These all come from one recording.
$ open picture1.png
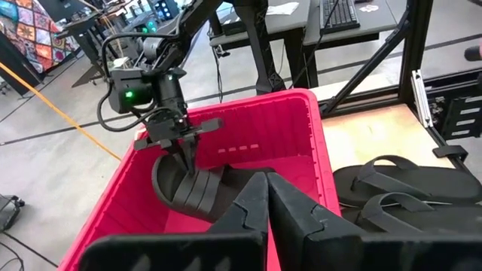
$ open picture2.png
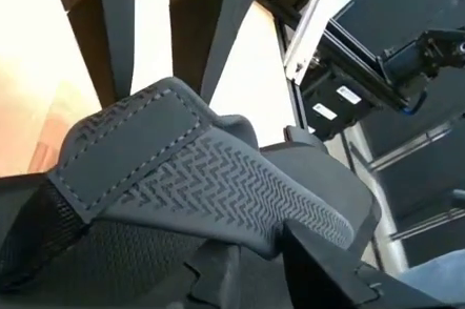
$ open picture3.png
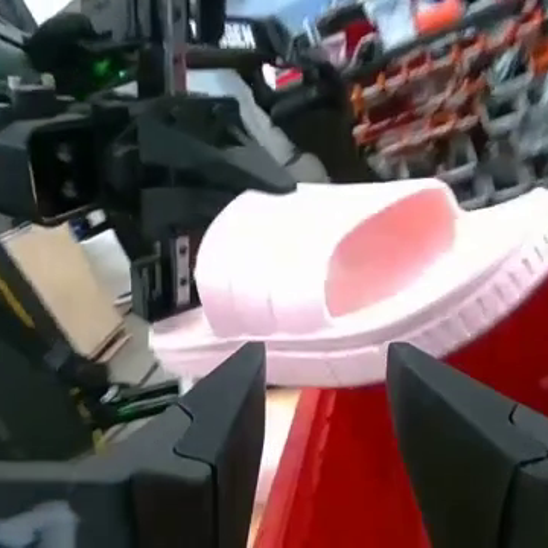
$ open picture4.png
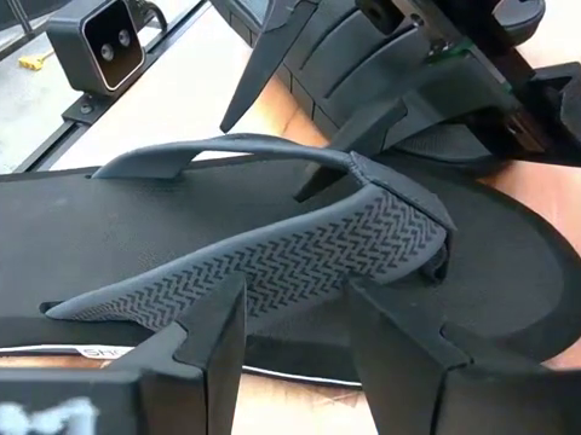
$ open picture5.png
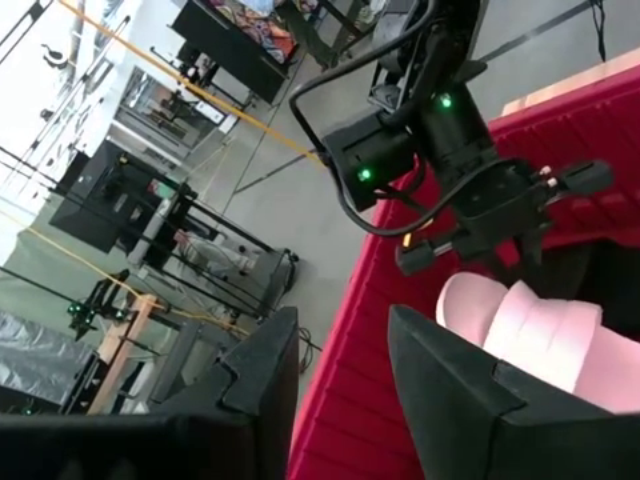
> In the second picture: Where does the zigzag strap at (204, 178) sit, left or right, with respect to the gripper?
Left
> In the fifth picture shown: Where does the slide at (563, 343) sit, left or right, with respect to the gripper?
Right
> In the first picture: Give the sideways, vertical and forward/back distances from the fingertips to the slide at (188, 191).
4.9 in left / 8.6 in down / 13.3 in forward
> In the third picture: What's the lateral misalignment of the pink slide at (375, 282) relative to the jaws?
1.0 in right
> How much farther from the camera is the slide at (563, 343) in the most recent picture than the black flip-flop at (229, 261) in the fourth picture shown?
10.2 in
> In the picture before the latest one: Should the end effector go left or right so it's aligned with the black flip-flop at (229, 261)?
Left
